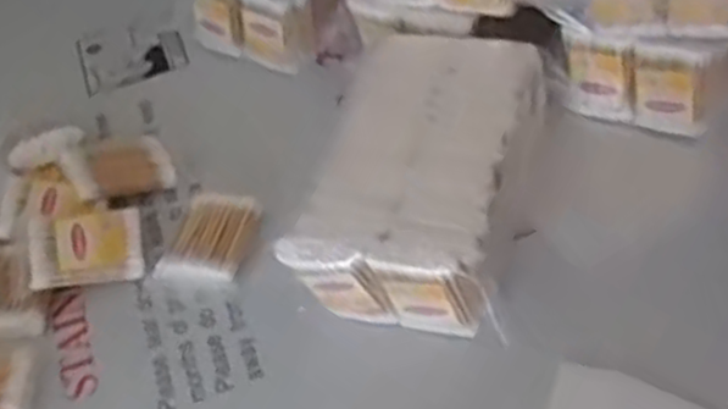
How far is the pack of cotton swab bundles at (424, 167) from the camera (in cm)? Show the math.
Edges: (457, 38), (365, 322)
Actual size ≈ 20.0 cm
Size in the image = sqrt((457 - 365)^2 + (322 - 38)^2) = 299 px
Focal length ≈ 900 px
Depth = focal length * actual size / size in the image = 900 * 20.0 / 299 = 60.2 cm
